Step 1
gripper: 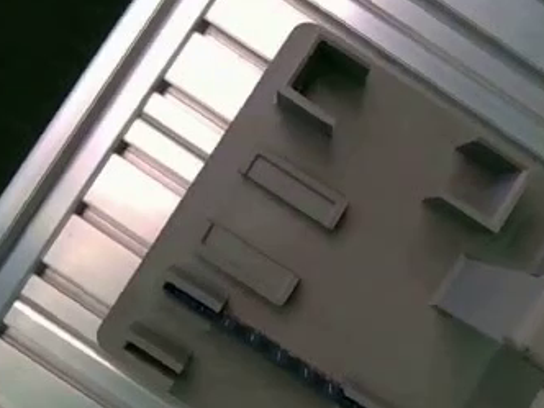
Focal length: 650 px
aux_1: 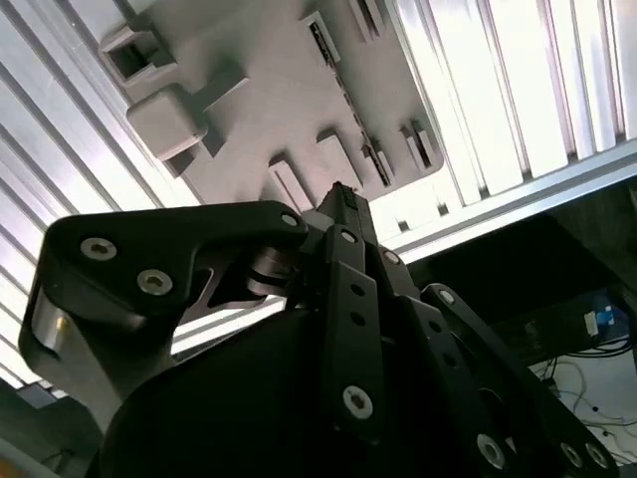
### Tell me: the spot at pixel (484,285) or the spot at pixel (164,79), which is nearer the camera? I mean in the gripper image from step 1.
The spot at pixel (484,285) is closest.

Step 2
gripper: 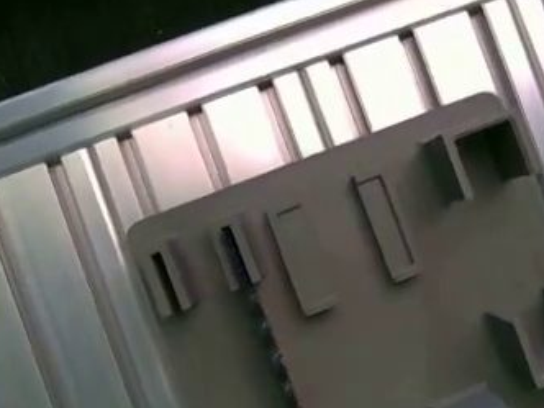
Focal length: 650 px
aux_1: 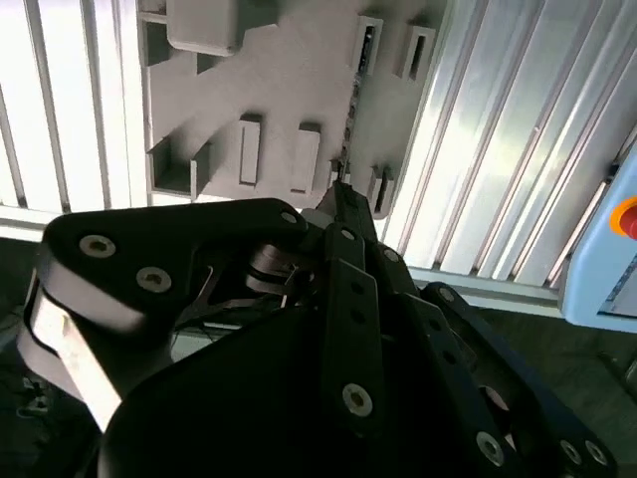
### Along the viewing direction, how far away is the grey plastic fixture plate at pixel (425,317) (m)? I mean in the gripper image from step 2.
Its depth is about 0.333 m.

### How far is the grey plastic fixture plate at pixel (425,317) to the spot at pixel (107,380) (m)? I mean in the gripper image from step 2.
I get 0.169 m.

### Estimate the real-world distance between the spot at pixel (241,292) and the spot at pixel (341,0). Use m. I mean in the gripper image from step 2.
Close to 0.162 m.

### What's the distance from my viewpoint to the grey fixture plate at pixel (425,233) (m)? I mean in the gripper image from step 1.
Approximately 0.345 m.

